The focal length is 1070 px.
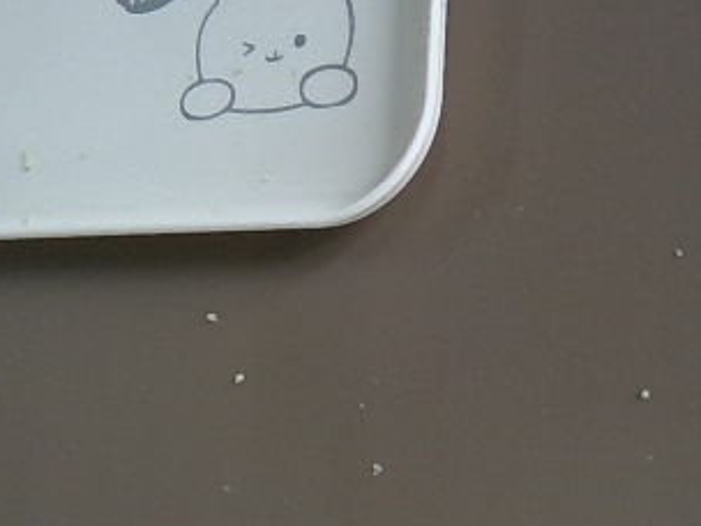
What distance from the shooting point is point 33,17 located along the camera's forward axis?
364 mm

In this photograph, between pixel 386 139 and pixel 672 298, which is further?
pixel 386 139

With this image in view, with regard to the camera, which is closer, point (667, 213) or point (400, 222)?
point (667, 213)

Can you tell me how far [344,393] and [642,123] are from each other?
10.5cm

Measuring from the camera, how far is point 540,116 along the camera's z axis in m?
0.273

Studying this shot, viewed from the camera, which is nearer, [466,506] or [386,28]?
[466,506]

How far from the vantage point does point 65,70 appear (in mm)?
354

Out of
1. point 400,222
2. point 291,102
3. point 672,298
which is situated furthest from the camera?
point 291,102

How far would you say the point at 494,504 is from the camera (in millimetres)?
263

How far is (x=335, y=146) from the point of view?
300mm

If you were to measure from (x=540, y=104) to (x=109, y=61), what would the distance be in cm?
14.5

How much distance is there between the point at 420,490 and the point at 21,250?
0.528ft

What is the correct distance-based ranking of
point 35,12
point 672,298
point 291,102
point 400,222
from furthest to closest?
point 35,12 → point 291,102 → point 400,222 → point 672,298

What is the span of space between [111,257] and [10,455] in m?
0.073

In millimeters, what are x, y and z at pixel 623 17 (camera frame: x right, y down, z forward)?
(68, -61, 267)

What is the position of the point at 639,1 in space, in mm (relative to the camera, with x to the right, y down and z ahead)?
(72, -65, 265)

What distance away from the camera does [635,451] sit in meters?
0.248

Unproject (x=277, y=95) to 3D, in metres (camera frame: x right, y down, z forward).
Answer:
(-0.021, -0.048, 0.312)

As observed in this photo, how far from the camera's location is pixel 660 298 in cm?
25.1

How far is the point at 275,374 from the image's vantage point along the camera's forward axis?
0.986ft

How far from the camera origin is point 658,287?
0.252 metres

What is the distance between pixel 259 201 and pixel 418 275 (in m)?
0.056

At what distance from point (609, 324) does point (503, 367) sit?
29mm
